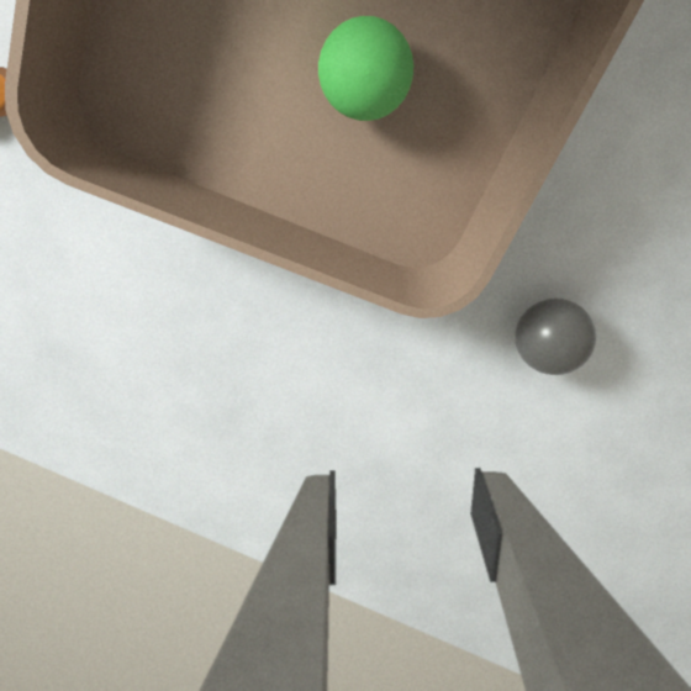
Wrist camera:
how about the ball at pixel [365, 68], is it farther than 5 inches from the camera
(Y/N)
Y
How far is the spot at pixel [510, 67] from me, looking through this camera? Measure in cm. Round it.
28 centimetres
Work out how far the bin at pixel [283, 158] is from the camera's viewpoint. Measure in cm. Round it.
30 centimetres
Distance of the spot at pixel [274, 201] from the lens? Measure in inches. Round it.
12 inches
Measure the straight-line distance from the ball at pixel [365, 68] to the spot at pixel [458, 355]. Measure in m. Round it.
0.18 metres
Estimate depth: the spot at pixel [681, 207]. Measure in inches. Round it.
12 inches
